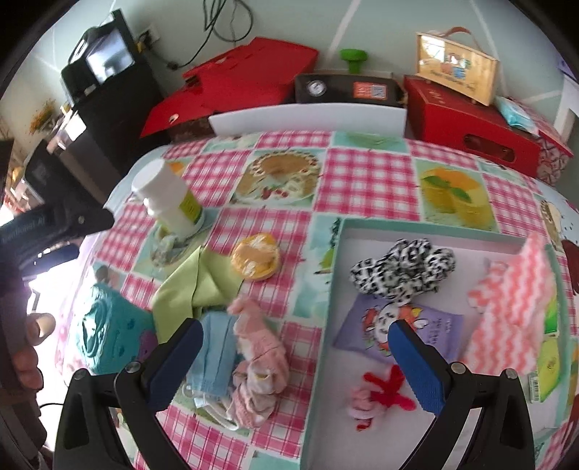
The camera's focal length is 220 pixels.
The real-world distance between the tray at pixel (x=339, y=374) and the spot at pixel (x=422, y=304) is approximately 93 mm.
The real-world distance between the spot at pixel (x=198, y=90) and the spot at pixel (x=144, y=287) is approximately 533 mm.
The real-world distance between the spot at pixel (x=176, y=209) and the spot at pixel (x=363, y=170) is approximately 238 mm.
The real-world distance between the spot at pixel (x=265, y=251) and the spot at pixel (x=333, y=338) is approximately 102 mm.
